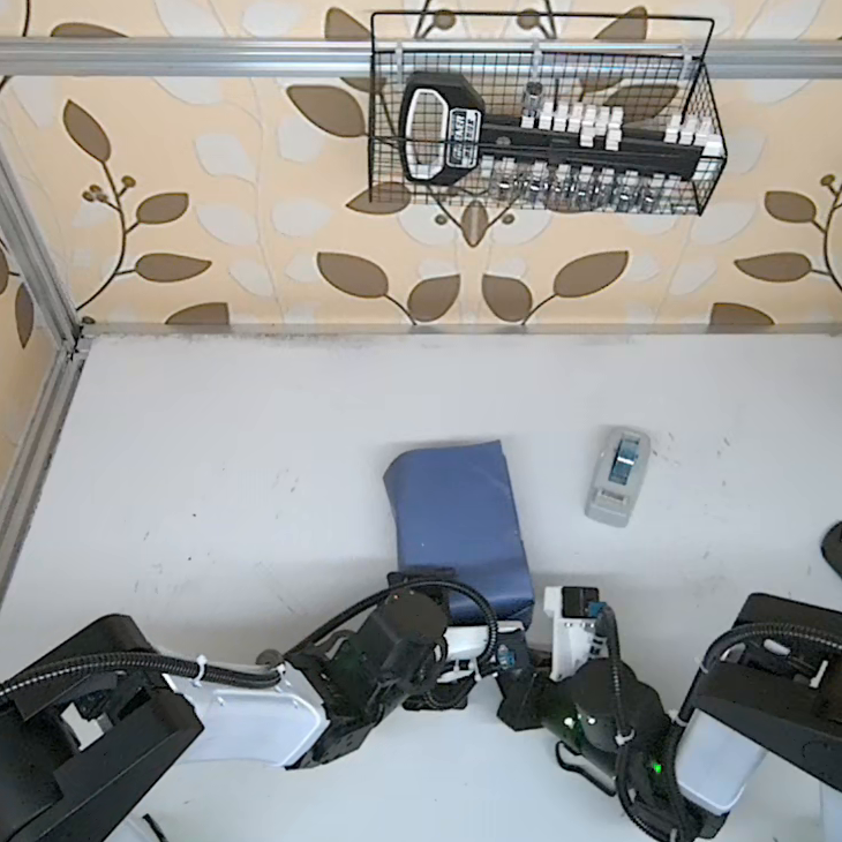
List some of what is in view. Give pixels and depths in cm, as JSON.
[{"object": "black socket set holder", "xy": [448, 137], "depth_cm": 85.9}]
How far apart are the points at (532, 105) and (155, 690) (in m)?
0.618
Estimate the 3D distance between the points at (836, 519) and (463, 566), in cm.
46.1
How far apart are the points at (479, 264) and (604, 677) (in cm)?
63.3
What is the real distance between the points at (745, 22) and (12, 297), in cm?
96.9
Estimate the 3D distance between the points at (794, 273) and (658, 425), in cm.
30.5
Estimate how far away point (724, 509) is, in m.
1.044
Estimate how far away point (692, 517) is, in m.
1.027
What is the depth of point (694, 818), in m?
0.696
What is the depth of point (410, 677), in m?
0.719
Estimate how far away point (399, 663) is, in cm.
70.4
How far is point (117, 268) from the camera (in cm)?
118.6
